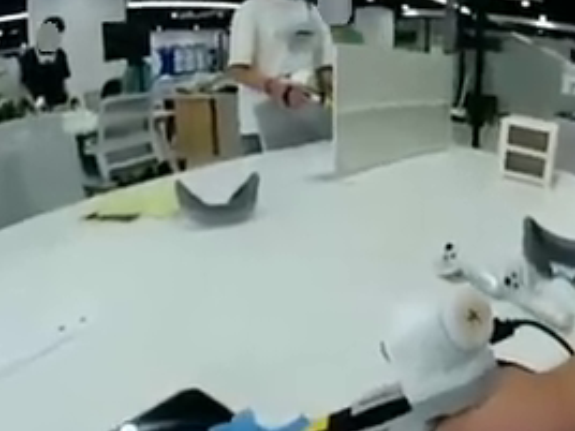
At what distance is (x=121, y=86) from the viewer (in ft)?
12.547

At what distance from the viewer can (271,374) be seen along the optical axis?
0.471 meters

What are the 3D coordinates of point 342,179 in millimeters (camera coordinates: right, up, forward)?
(148, 102, 1241)

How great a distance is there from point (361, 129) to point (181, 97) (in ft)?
12.322

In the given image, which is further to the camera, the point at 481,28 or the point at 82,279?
the point at 481,28

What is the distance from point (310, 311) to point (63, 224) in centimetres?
67.3

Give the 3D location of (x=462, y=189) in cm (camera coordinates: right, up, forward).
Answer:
(47.2, 8.4, 117.9)

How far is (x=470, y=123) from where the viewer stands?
213.5 cm

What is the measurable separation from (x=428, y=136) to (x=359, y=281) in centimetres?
108.0

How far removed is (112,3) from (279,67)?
4752mm

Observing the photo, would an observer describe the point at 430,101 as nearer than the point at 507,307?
No

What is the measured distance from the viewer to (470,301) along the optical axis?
0.836 ft

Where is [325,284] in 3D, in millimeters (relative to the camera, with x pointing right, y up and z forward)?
(56, -101, 669)

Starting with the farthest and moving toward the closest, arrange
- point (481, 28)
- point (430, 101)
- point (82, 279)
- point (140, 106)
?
point (140, 106) > point (481, 28) > point (430, 101) > point (82, 279)

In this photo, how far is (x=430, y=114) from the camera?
1567 mm

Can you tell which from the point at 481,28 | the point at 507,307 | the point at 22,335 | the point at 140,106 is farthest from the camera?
the point at 140,106

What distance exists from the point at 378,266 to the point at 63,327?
0.491 meters

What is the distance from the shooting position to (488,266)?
2.149 feet

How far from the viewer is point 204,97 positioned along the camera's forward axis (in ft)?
15.181

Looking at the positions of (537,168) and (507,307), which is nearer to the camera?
(507,307)

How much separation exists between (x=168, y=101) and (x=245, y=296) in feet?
15.084

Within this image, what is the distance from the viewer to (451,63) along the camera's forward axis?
1.613 m

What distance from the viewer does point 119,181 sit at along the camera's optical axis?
9.939 feet
